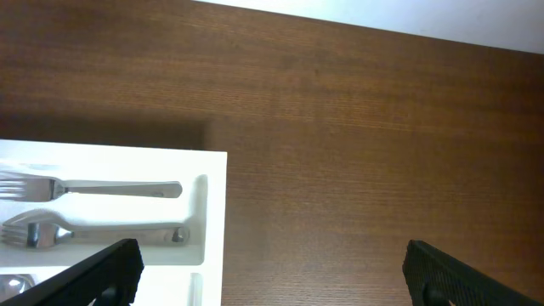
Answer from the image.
With depth held fixed, what translation aligns the gripper with the metal spoon?
Left: 25.9 cm, then down: 16.7 cm.

How far do the arm's fingertips sit from the fork located at [31, 188]?
~32.6 cm.

Estimate how much forward motion is left before the fingertips draw level with the metal spoon.
~12.5 cm.

